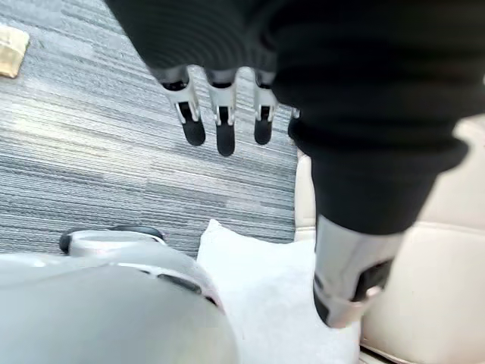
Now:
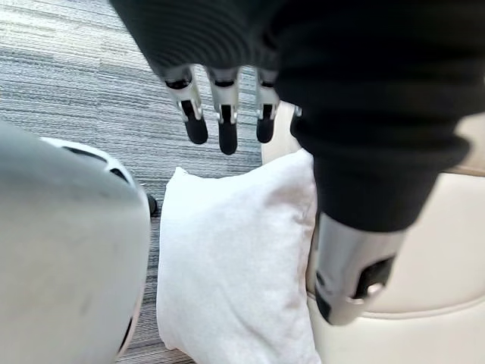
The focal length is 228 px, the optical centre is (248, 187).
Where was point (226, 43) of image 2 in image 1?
on the gripper
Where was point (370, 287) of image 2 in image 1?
on the gripper
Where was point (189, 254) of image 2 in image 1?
out of view
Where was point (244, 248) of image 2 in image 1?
out of view
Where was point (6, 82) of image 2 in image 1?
[53, 201]
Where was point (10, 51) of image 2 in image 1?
[62, 170]
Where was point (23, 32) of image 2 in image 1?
[77, 151]
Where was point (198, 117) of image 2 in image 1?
on the gripper
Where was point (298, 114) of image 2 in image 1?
on the gripper
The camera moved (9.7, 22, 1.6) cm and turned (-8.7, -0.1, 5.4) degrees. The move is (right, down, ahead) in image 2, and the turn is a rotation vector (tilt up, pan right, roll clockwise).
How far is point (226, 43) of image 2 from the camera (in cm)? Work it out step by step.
Match in image 1: it moves with the camera, so can't triangulate
Estimated depth ≈ 6.4 cm
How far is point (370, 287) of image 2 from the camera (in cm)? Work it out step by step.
Match in image 1: it moves with the camera, so can't triangulate
Estimated depth ≈ 7.5 cm
